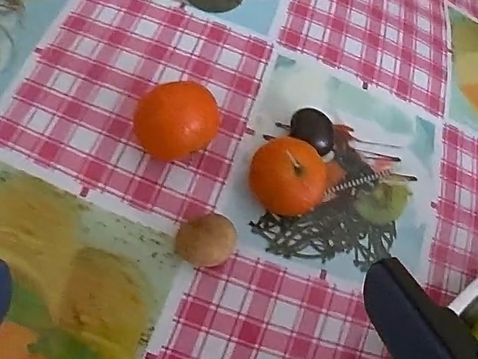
[request] If the image were mistakenly rotated 180 degrees, which side of centre would the dark plum near (314, 129) land on, left or right? Answer in JSON.
[reply] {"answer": "left"}
[request] Which is nearer to bumping into the top border of the picture: the small brown fruit near (206, 239) or the dark plum near (314, 129)? Answer in JSON.
[reply] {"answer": "the dark plum"}
[request] Reading across the image the way English is read, which one comes later, the dark plum near (314, 129) or the small brown fruit near (206, 239)? Answer in JSON.
[reply] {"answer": "the dark plum"}
